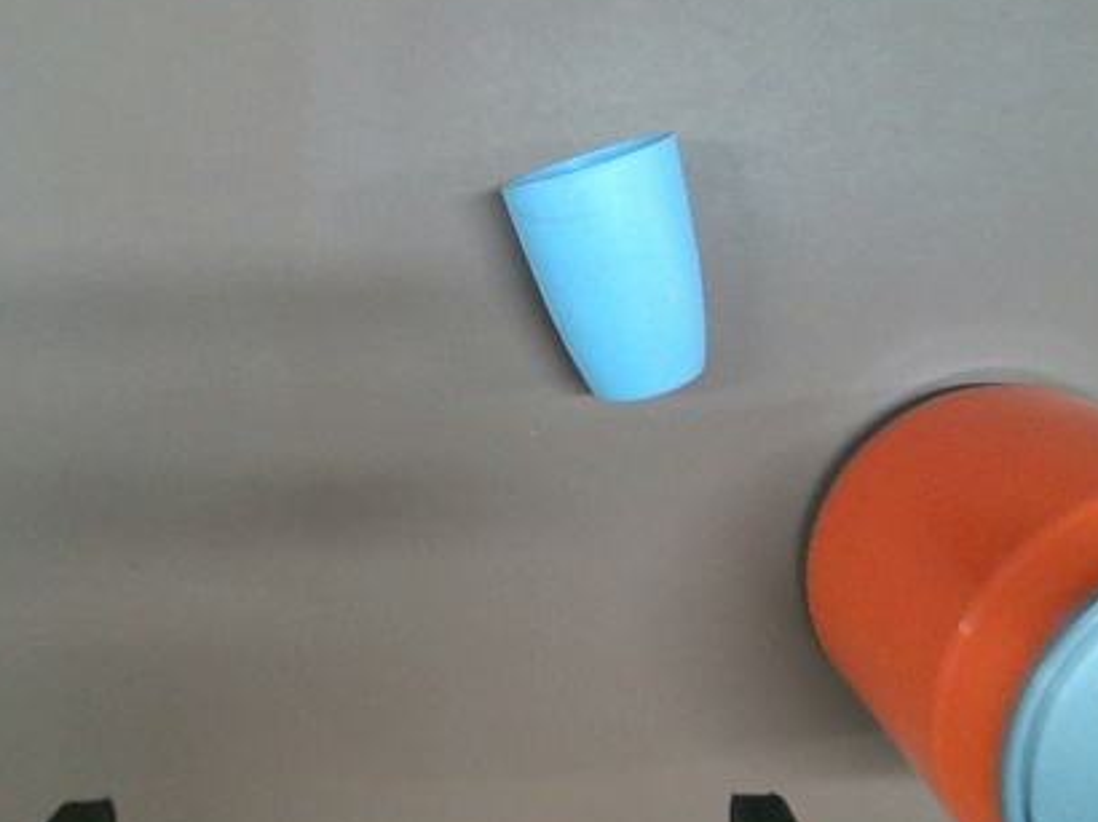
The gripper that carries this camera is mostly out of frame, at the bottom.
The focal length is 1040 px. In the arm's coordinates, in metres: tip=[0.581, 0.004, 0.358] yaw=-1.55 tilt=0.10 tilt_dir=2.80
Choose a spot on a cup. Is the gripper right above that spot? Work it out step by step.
Cup: pixel (611, 274)
Spot straight below the gripper: (491, 402)
Error right in the image ≈ 0.053 m
Error up in the image ≈ 0.067 m
Image right, in the arm's axes = (cos(yaw), sin(yaw)) = (cos(-1.55), sin(-1.55)) = (0.021, -1.000)
Image up, in the arm's axes = (-sin(yaw), cos(yaw)) = (1.000, 0.021)
Move = error right × image right + error up × image up = 0.053 × (0.021, -1.000) + 0.067 × (1.000, 0.021) = (0.068, -0.052) m
Goal = tip + move = (0.581, 0.004) + (0.068, -0.052) = (0.649, -0.048) m
Distance to move = √(0.068² + (-0.052)²) = 0.086 m
Lined up (within 0.02 m)? 0.086 ≥ 0.02, so no
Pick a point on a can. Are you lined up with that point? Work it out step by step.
Can: pixel (970, 590)
Spot straight below the gripper: (491, 402)
Error right in the image ≈ 0.172 m
Error up in the image ≈ -0.039 m
Image right, in the arm's axes = (cos(yaw), sin(yaw)) = (cos(-1.55), sin(-1.55)) = (0.021, -1.000)
Image up, in the arm's axes = (-sin(yaw), cos(yaw)) = (1.000, 0.021)
Move = error right × image right + error up × image up = 0.172 × (0.021, -1.000) + (-0.039) × (1.000, 0.021) = (-0.035, -0.173) m
Goal = tip + move = (0.581, 0.004) + (-0.035, -0.173) = (0.546, -0.169) m
Distance to move = √((-0.035)² + (-0.173)²) = 0.177 m
Lined up (within 0.02 m)? 0.177 ≥ 0.02, so no
